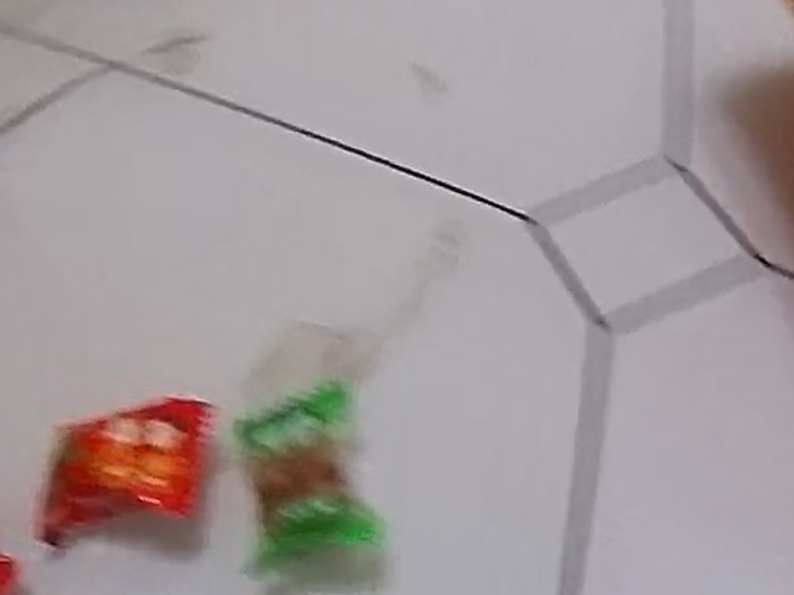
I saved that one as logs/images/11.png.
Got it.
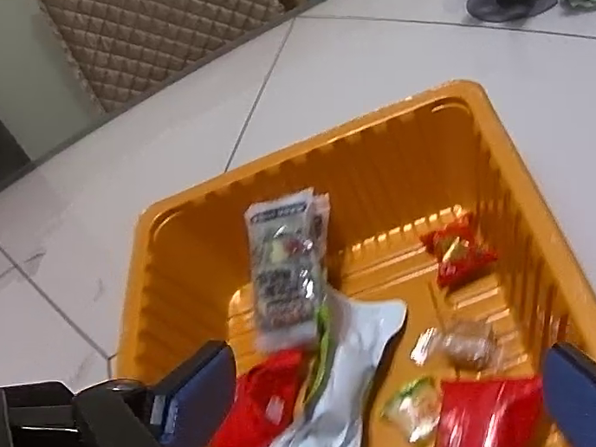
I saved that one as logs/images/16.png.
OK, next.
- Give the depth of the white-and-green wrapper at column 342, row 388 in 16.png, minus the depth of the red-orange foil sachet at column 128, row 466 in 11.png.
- 39mm
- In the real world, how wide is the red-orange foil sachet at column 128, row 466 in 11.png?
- 25mm
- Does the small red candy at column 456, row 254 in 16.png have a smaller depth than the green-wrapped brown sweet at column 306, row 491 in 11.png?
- no
